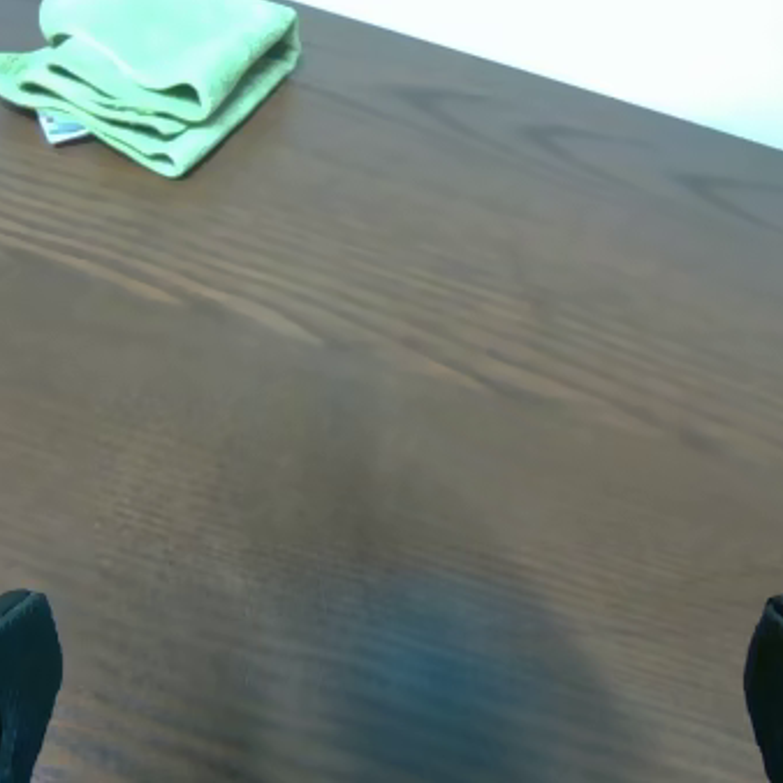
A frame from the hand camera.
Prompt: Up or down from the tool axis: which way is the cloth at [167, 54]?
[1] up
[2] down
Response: [1]

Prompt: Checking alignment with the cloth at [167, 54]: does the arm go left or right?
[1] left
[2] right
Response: [1]

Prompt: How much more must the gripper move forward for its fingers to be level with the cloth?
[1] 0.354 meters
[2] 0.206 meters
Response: [1]

